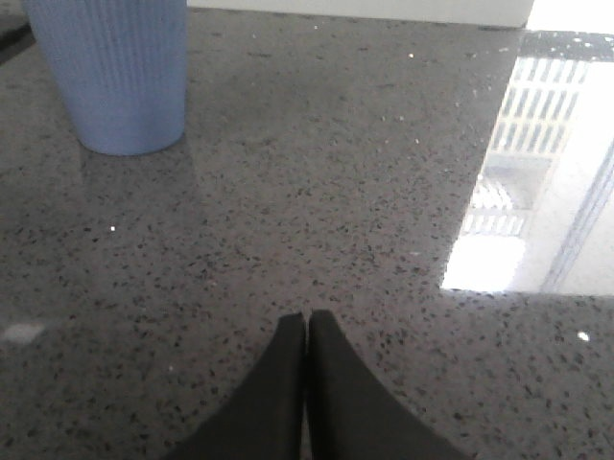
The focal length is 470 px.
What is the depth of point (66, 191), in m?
0.22
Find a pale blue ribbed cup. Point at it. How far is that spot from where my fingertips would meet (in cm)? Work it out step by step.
Where the fingertips would meet: pixel (313, 347), depth: about 11.7 cm
Pale blue ribbed cup: pixel (113, 52), depth: about 20.8 cm
Forward = object depth - fingertip depth = 20.8 - 11.7 = 9.1 cm
Right of the fingertips: about -8.7 cm
Down from the fingertips: about -10.6 cm
Straight-line distance = sqrt(forward^2 + right^2 + down^2) = sqrt(9.1^2 + (-8.7)^2 + (-10.6)^2) = 16.5 cm
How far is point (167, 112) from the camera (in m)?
0.25
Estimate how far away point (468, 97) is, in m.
0.35
